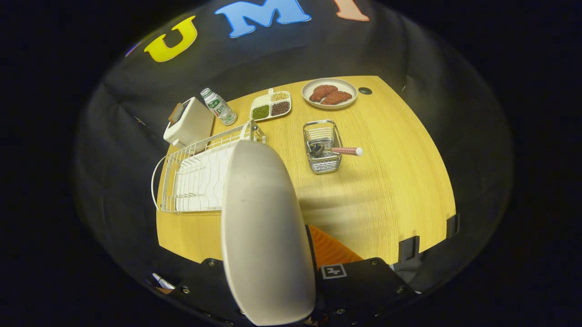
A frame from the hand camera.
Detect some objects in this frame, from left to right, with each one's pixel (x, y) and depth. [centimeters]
1. white dish rack: [194, 178]; 43.7 cm
2. white toaster: [194, 124]; 41.3 cm
3. white green bottle: [215, 103]; 39.8 cm
4. white divided dish: [265, 99]; 51.0 cm
5. white plate: [307, 90]; 48.2 cm
6. red-handled utensil: [316, 149]; 35.1 cm
7. fried chicken piece: [320, 92]; 45.6 cm
8. metal wire basket: [325, 132]; 34.4 cm
9. fried chicken piece: [334, 97]; 43.3 cm

